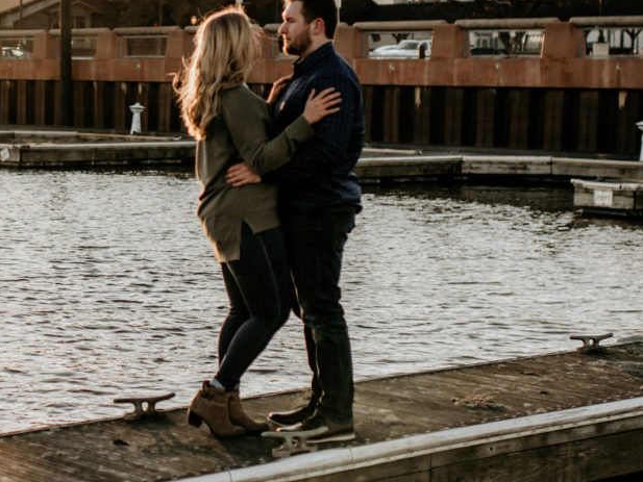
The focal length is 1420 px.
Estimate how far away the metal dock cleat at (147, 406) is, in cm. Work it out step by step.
Opposite edges: (113, 403), (175, 396)
Physical span ≈ 28.9 cm
Apparent span = √((175 − 113)² + (403 − 396)²) = 62 px
Depth = focal length × physical span / apparent span = 1420 × 28.9 / 62 = 661.9 cm
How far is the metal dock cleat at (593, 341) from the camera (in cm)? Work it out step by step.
Opposite edges: (568, 338), (612, 336)
Physical span ≈ 26.2 cm
Apparent span = √((612 − 568)² + (338 − 336)²) = 44 px
Depth = focal length × physical span / apparent span = 1420 × 26.2 / 44 = 845.5 cm
